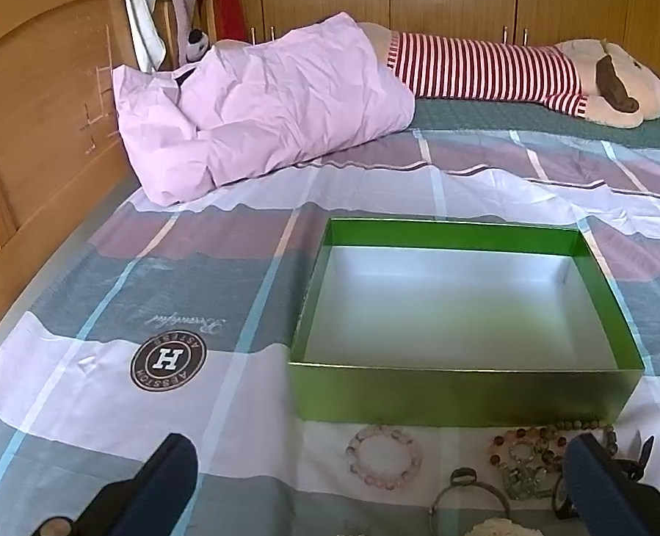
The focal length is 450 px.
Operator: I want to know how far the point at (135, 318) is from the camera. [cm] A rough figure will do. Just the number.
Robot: 48
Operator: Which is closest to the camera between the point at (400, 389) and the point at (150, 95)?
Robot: point at (400, 389)
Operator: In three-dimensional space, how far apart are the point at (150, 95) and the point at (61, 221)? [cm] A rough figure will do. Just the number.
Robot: 26
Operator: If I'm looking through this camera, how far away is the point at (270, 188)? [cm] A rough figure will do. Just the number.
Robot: 70
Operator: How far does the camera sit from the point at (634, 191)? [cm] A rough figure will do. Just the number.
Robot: 65
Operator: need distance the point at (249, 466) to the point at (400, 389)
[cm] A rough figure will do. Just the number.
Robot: 13
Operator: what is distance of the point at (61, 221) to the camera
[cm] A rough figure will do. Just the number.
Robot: 58
